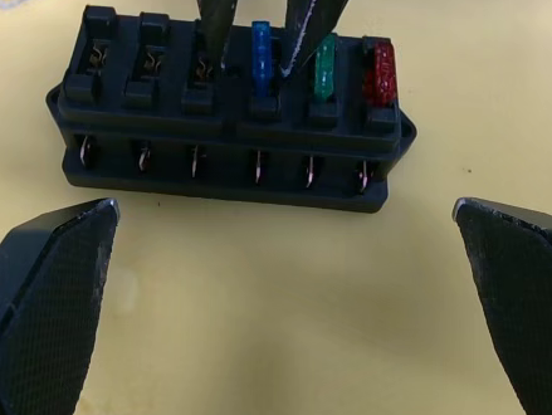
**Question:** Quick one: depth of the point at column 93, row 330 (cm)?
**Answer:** Along the camera's viewing axis, the point at column 93, row 330 is 8.6 centimeters out.

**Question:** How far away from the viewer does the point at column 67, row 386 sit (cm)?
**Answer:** The photo places the point at column 67, row 386 at a depth of 7.3 centimeters.

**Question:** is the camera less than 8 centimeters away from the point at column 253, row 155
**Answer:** Nope.

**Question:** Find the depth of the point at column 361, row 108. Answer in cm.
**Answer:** The range from the camera to the point at column 361, row 108 is 12.5 centimeters.

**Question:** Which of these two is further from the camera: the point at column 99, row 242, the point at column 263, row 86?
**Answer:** Depth comparison of the point at column 99, row 242 and the point at column 263, row 86: the farther is the point at column 263, row 86.

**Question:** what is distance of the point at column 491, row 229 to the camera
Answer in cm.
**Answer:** The depth of the point at column 491, row 229 is 9.2 centimeters.

